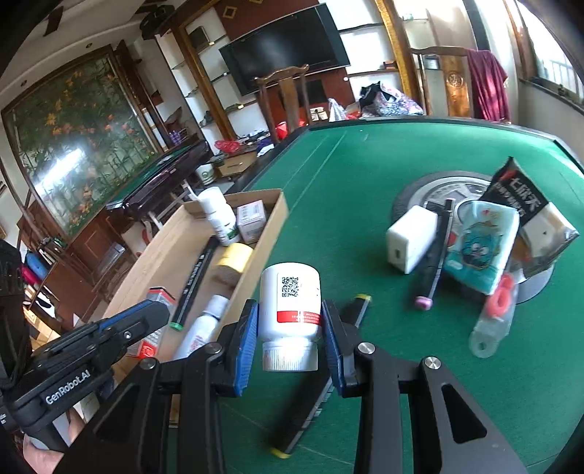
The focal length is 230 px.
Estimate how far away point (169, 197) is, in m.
1.887
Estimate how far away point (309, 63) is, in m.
1.577
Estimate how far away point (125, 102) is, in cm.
201.5
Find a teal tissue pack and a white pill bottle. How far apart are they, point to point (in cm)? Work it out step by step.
Teal tissue pack: pixel (479, 254), depth ≈ 13.4 cm
White pill bottle: pixel (288, 330), depth ≈ 10.0 cm
Offset in the image plane ≈ 15.8 cm
Depth offset = 13.4 - 10.0 = 3.4 cm
Straight-line distance = sqrt(offset in the image plane^2 + depth offset^2) = sqrt(15.8^2 + 3.4^2) = 16.2 cm
